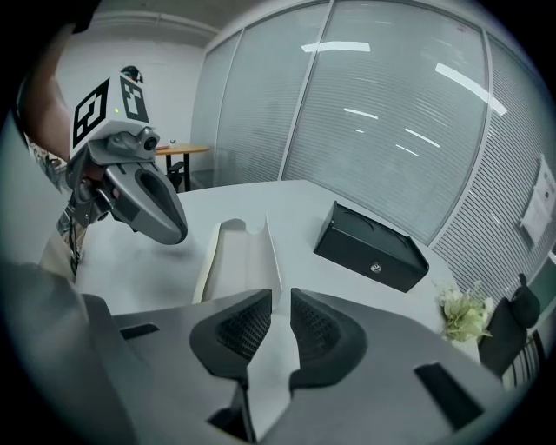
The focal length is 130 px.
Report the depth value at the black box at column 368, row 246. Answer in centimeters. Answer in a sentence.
Relative to the camera, the black box at column 368, row 246 sits at a depth of 21.5cm.
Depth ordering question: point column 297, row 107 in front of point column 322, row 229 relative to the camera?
no
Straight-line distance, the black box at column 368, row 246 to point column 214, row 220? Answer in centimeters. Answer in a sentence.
The real-world distance between the black box at column 368, row 246 and point column 214, row 220 is approximately 32.4cm.
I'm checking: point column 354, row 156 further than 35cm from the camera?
yes
